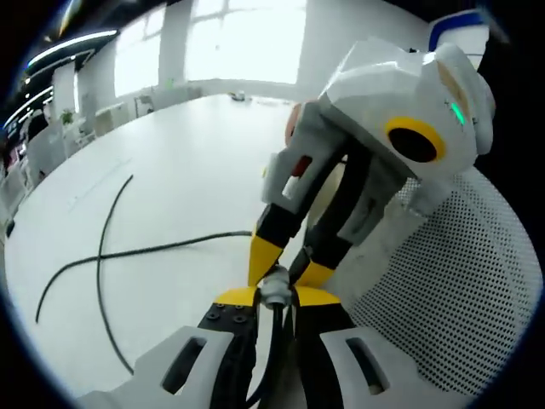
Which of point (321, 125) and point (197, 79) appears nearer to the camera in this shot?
point (321, 125)

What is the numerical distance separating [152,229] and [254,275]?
0.244 m

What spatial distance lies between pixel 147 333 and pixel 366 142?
0.286m

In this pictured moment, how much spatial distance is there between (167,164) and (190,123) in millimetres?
417

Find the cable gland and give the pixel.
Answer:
[274, 286]

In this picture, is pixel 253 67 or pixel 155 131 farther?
pixel 253 67

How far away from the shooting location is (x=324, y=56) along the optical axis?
170.5 cm

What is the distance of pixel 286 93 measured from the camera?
2.064 meters

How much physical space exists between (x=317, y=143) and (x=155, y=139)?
2.363 ft

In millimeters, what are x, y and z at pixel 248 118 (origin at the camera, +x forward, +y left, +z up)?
(856, 143, 461)

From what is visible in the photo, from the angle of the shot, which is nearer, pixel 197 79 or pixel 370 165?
pixel 370 165

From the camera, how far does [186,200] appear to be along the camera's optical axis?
32.6 cm

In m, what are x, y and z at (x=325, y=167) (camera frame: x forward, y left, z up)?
(0.102, -0.030, 0.023)

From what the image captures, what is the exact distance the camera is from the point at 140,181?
0.352 meters

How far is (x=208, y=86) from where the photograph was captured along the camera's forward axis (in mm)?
2107

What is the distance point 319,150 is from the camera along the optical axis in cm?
9.8

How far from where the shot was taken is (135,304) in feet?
0.522

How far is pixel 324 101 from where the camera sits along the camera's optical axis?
0.259ft
